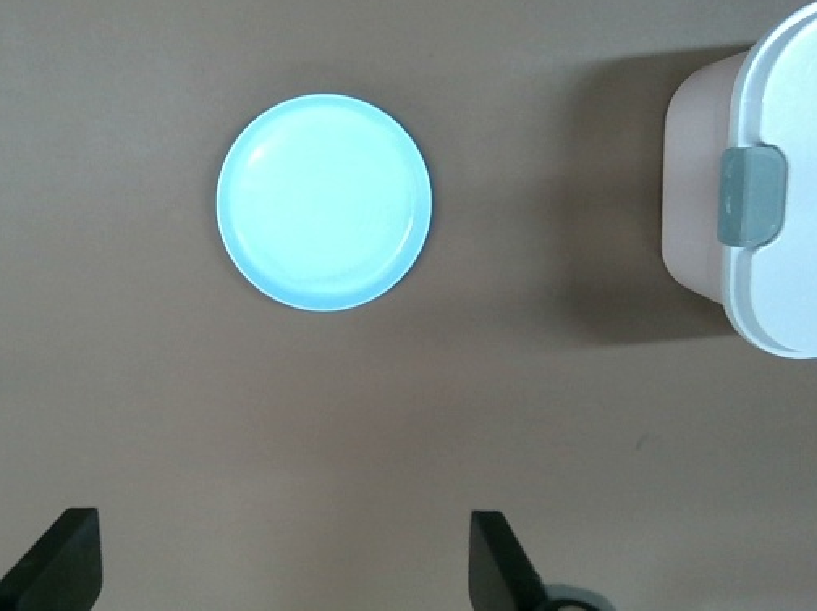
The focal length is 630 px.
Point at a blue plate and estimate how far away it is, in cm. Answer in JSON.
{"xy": [324, 181], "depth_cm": 54.9}
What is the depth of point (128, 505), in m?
0.630
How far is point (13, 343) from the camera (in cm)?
58.9
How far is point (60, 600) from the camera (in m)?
0.129
